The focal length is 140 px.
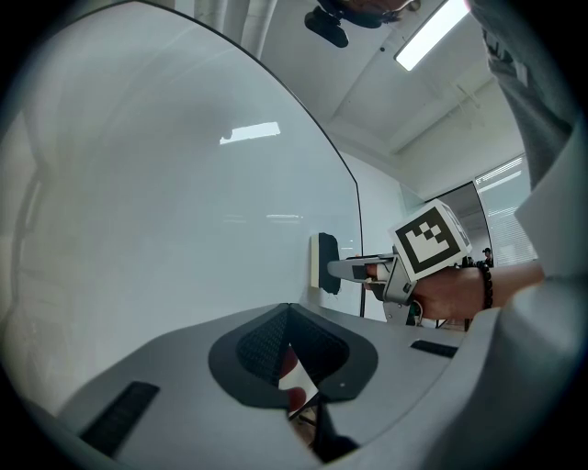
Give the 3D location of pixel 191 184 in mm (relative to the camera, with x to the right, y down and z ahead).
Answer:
(-113, -56, 129)

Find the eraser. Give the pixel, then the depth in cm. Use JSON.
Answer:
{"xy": [323, 263], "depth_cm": 27.6}

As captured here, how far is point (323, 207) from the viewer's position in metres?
0.38

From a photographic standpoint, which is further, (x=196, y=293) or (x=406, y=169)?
(x=406, y=169)

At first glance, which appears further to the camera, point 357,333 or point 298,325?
point 298,325

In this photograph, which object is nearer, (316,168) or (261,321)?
(261,321)

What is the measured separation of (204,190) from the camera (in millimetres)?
140

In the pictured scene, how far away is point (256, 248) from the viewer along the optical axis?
19.1cm

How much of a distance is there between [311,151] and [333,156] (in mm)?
204

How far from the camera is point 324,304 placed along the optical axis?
1.062 ft

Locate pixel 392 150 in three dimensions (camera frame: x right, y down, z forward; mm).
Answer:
(2038, -1748, 2233)

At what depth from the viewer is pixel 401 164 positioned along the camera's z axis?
2343 millimetres

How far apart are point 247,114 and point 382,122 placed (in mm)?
2944

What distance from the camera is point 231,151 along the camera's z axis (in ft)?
0.56

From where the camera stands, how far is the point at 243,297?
0.536 feet

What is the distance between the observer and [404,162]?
2286 millimetres

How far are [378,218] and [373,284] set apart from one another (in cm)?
149.6

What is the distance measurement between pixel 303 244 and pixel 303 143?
0.28 metres
